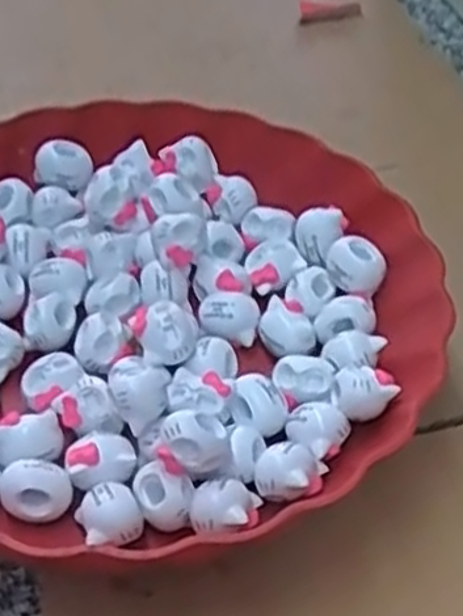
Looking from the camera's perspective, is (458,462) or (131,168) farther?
(131,168)

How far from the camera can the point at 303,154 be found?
0.437m

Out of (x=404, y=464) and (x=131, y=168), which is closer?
(x=404, y=464)

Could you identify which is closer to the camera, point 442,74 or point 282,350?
point 282,350

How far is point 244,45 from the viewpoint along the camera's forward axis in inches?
23.16

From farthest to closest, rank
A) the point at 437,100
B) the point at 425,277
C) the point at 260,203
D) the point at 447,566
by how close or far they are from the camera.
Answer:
1. the point at 437,100
2. the point at 260,203
3. the point at 425,277
4. the point at 447,566

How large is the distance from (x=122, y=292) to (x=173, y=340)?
4.9cm

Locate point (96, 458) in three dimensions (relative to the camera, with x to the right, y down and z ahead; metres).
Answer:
(-0.049, 0.054, 0.331)

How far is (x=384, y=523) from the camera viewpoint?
0.331 m

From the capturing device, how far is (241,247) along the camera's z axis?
1.427 ft

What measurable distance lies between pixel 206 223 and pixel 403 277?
92 millimetres

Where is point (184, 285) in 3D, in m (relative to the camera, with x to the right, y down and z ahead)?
(-0.021, -0.010, 0.414)

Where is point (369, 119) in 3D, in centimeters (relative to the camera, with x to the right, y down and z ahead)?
(7.6, -10.4, 53.7)

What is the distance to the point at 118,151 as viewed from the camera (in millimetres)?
451

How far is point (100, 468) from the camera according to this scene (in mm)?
329

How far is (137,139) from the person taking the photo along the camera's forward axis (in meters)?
0.454

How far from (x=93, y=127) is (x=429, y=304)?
18.2 centimetres

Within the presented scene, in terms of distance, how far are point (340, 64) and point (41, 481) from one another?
0.357 m

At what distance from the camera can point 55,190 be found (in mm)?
440

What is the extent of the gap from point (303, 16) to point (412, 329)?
0.305 metres

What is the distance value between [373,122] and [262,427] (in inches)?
9.55

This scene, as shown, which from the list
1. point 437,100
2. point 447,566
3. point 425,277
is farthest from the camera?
point 437,100

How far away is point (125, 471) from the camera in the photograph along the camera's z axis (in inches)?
13.19
